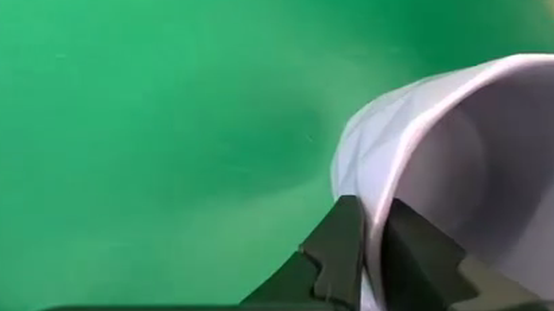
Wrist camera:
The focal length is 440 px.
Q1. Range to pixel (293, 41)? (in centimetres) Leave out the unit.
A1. 30.5

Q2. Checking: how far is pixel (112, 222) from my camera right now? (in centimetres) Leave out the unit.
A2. 29.7

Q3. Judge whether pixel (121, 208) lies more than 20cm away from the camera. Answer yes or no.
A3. yes

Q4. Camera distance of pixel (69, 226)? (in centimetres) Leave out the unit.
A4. 29.3

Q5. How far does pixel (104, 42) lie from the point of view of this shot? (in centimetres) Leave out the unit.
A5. 28.7

